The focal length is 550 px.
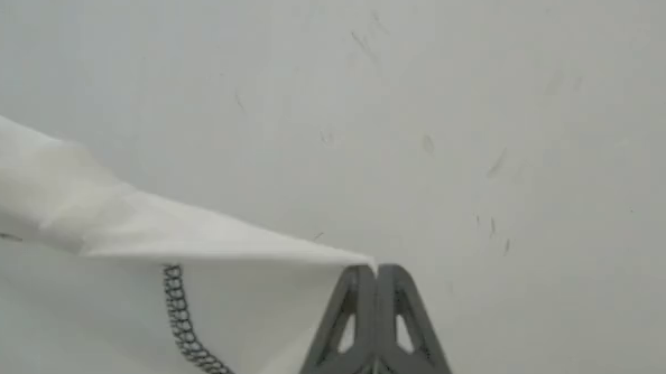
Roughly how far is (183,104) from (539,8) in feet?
1.194

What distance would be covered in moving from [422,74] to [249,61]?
174 mm

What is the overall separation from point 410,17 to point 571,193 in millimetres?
193

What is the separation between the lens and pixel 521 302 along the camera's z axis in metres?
0.469

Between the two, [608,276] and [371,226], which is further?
[371,226]

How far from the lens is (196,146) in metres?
0.598

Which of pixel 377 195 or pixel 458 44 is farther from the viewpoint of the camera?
pixel 377 195

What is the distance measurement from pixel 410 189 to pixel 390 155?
36 millimetres

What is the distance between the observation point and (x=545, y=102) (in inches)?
16.57

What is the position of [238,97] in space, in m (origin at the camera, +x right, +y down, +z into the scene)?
(-0.093, -0.087, 0.557)

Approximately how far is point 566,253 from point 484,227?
2.76 inches

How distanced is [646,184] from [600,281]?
0.088 m

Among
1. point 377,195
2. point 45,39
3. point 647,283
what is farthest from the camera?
point 45,39

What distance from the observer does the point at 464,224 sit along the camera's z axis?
47.6 centimetres

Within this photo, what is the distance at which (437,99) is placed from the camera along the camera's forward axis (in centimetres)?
46.1

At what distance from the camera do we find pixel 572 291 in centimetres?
44.5

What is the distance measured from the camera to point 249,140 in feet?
1.852

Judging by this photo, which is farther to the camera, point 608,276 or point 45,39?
point 45,39

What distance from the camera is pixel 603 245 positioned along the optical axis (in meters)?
0.425

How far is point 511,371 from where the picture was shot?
0.491 metres

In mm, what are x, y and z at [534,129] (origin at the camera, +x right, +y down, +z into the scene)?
(159, -46, 429)

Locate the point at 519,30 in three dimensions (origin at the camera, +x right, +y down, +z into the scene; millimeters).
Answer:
(143, -120, 418)

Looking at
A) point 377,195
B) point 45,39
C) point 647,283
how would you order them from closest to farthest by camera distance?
1. point 647,283
2. point 377,195
3. point 45,39
